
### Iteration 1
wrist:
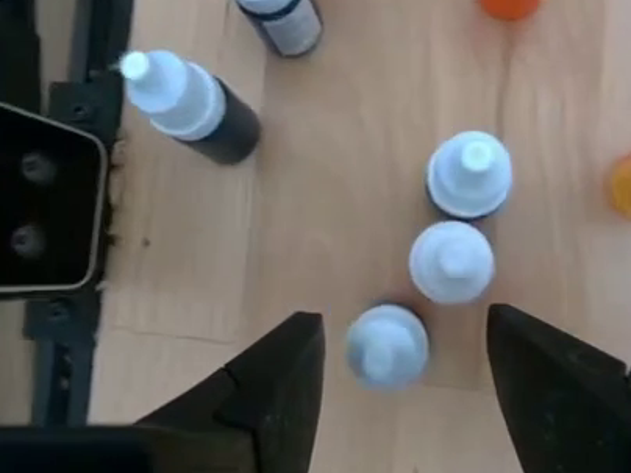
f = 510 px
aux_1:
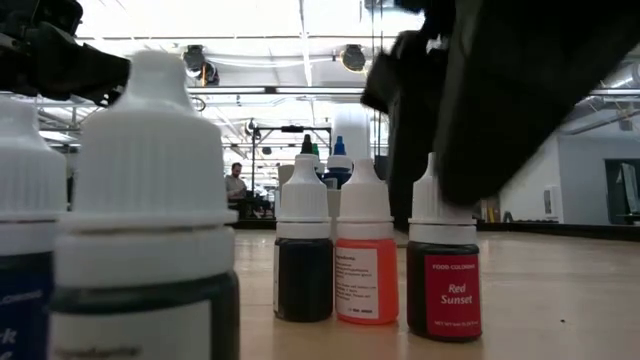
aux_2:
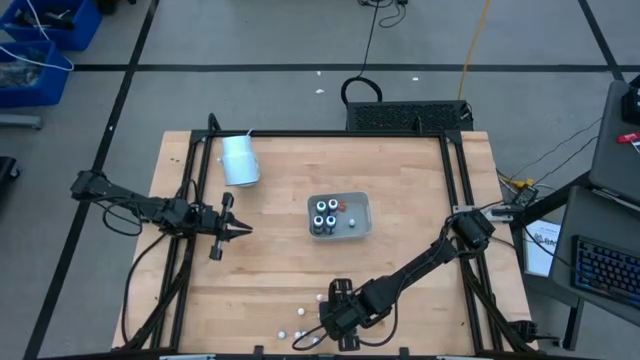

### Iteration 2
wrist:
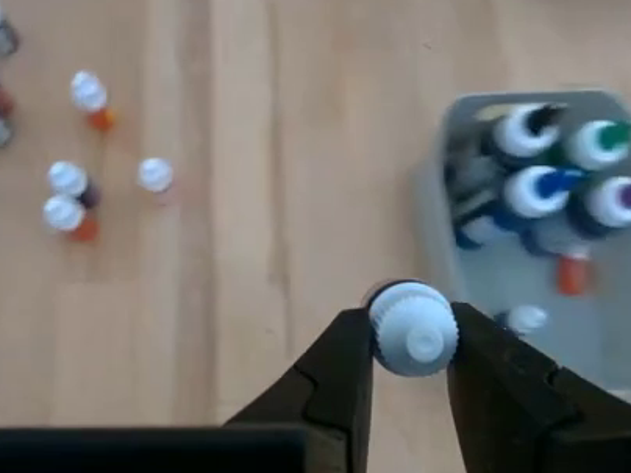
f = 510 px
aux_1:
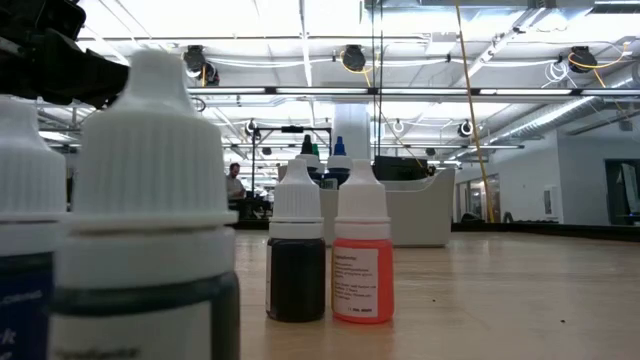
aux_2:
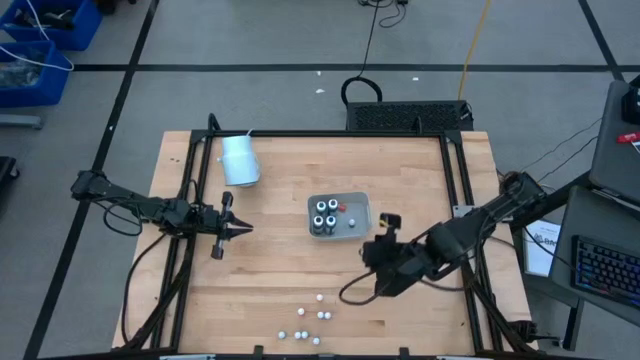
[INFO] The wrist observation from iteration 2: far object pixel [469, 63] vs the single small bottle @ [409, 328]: Pixel [469, 63]
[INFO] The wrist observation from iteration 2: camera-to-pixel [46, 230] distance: 32.5 cm
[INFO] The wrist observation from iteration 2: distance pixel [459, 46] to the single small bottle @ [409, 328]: 37.6 cm
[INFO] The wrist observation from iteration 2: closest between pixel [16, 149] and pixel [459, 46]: Pixel [16, 149]
